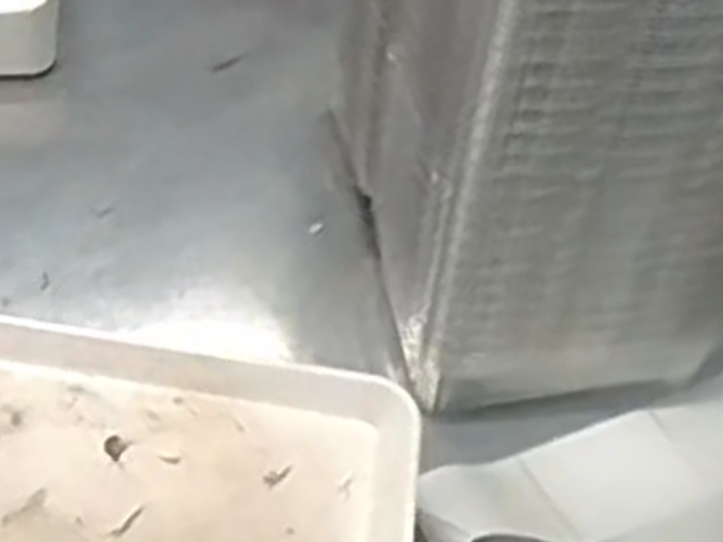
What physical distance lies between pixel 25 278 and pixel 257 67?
0.784ft

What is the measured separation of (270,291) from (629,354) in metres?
0.207

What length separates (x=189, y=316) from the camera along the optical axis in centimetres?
73.7

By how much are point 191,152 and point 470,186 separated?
0.284m

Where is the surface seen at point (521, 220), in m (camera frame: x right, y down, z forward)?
(0.072, -0.024, 0.587)

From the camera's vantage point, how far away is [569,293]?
63.4 cm

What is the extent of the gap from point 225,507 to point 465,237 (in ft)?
0.558

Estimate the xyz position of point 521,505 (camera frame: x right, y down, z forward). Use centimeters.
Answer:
(8.0, 11.9, 67.0)

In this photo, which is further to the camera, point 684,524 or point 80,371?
point 684,524

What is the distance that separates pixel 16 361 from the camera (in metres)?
0.562

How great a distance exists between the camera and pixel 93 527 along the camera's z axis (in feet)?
1.689

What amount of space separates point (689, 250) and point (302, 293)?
23.4 centimetres

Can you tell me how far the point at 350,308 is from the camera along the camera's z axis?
74.9 centimetres

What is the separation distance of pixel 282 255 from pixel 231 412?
225 millimetres

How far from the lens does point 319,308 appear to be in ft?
2.461

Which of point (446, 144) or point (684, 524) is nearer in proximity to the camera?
point (446, 144)

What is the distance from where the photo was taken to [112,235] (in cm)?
76.1

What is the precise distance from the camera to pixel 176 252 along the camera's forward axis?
76.0 centimetres

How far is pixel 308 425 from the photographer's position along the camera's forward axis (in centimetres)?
55.5

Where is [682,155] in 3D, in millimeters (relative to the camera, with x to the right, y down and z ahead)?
(139, -51, 574)
